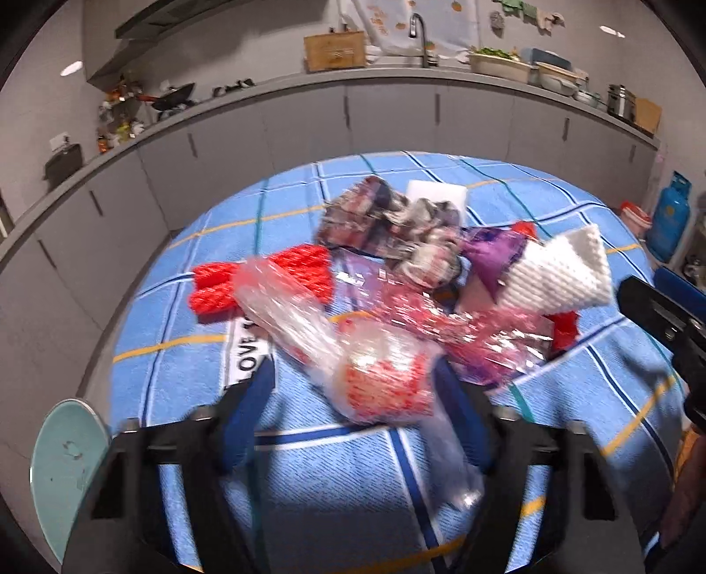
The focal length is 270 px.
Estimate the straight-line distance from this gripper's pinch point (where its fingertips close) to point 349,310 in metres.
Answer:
0.066

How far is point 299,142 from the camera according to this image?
1.172 metres

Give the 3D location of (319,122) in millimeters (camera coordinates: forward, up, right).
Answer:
(1106, 790, -160)

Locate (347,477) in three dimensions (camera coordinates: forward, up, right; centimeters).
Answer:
(11.2, -9.2, -0.3)

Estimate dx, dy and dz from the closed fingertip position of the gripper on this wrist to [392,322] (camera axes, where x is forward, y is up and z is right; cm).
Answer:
(3.4, 1.6, 2.4)

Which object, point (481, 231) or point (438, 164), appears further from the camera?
point (438, 164)

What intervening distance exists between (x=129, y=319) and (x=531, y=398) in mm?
338

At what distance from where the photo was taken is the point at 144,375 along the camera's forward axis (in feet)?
0.494

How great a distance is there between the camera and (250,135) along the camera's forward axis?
44.18 inches

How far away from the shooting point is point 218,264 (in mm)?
185

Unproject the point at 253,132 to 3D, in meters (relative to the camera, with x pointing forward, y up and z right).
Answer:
(1.114, 0.776, -0.492)

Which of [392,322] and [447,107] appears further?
[447,107]

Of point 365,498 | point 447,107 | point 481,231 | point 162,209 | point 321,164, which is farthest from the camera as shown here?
point 162,209

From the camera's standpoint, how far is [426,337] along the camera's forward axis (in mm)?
151

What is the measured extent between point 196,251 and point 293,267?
0.144m

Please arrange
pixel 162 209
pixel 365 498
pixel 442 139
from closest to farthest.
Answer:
pixel 365 498 < pixel 442 139 < pixel 162 209

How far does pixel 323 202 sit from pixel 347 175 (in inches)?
3.24

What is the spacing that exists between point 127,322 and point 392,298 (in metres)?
0.247

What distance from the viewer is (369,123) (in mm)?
1114

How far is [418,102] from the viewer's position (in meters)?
1.025

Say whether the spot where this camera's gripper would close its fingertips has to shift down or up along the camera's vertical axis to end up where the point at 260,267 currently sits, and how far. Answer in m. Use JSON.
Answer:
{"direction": "up", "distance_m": 0.048}

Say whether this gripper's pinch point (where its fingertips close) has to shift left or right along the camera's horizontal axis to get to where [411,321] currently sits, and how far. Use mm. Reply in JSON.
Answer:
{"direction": "right", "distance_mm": 35}

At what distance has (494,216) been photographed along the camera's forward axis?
10.56 inches

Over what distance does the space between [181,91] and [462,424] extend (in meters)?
1.878

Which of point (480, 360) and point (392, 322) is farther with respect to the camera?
point (392, 322)

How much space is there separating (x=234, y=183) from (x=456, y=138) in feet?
3.903

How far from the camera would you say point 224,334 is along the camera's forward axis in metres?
0.179
